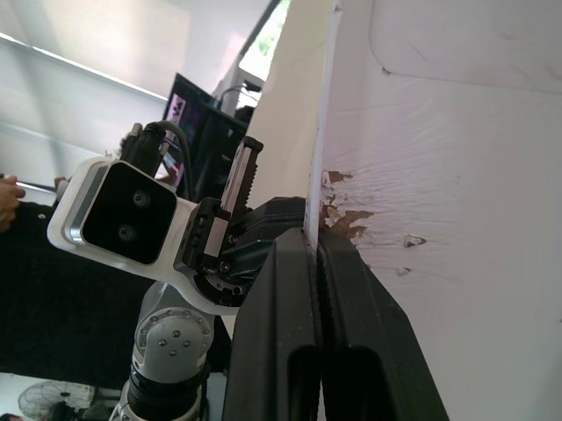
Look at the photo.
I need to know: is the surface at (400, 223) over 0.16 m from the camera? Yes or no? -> no
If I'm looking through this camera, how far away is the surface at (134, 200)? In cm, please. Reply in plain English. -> The camera is separated from the surface at (134, 200) by 16.6 cm.
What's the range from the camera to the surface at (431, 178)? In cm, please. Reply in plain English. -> Looking through the camera, the surface at (431, 178) is about 12.5 cm away.
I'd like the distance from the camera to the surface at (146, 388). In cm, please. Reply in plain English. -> The surface at (146, 388) sits 25.7 cm from the camera.
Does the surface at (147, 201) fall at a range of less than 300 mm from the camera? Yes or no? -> yes
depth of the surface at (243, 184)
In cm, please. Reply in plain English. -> The depth of the surface at (243, 184) is 19.5 cm.
